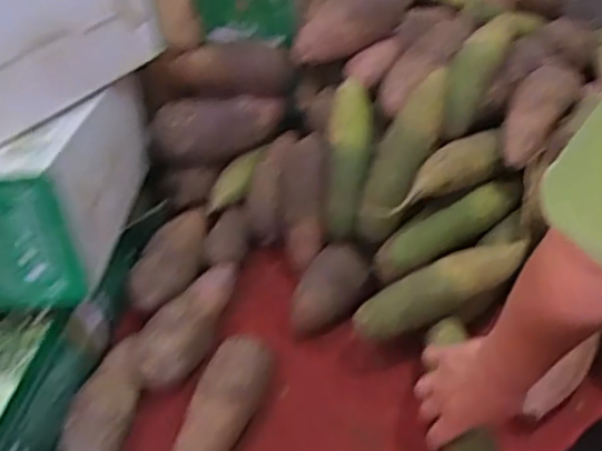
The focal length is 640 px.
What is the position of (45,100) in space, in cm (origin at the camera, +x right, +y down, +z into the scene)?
(-25.1, -12.5, 67.4)

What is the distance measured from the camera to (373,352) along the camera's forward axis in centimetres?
74.8

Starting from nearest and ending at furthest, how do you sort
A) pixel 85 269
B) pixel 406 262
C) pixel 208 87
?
pixel 85 269
pixel 406 262
pixel 208 87

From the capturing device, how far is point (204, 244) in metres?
0.842

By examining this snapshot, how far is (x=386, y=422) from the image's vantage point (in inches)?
27.50

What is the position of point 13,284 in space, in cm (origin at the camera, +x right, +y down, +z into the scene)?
(-25.9, 5.4, 62.4)

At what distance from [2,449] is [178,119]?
1.400 ft

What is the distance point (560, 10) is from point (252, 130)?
0.712m

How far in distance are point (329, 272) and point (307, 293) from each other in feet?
0.117

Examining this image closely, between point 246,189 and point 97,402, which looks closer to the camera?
point 97,402

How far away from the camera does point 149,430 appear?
70.3 centimetres

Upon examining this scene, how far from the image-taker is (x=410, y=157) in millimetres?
725

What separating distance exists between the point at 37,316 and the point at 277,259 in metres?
0.287

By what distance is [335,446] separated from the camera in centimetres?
68.7

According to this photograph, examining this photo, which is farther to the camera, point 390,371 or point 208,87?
point 208,87

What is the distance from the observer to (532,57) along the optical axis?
80.3cm

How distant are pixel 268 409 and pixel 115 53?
43.8 centimetres

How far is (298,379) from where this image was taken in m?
0.734

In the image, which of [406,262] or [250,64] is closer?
[406,262]

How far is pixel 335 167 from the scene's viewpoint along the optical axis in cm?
77.6

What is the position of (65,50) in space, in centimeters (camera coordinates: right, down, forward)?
(-24.1, -18.2, 69.8)

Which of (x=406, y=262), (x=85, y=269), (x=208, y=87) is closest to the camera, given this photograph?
(x=85, y=269)

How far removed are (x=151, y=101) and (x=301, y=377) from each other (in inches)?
15.91
